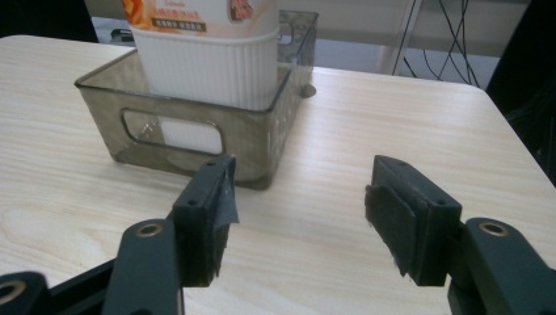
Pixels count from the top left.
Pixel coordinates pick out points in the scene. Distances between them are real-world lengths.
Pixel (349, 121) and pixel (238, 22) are 19.2 centimetres apart.
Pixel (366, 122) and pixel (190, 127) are 19.4 centimetres apart.
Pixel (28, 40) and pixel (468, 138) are 70.8 centimetres apart.
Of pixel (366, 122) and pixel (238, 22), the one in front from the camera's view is pixel (238, 22).
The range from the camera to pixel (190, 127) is 21.5 centimetres.
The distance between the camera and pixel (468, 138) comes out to 29.8 centimetres.
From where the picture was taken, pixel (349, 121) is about 31.9 centimetres away.
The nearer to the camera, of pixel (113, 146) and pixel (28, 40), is pixel (113, 146).
